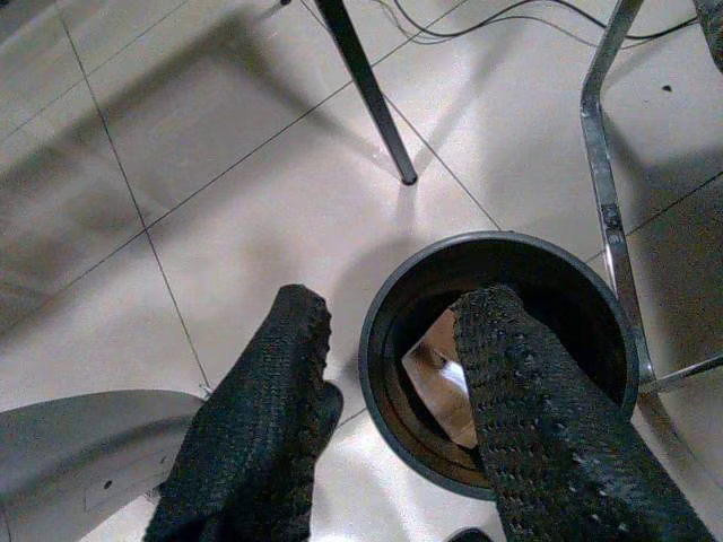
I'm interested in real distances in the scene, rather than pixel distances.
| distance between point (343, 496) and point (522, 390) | 0.668 m |
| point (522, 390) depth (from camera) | 0.069 m |
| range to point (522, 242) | 0.441 m |
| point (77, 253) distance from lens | 0.979 m |
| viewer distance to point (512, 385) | 0.072 m |
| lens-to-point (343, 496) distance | 0.657 m |
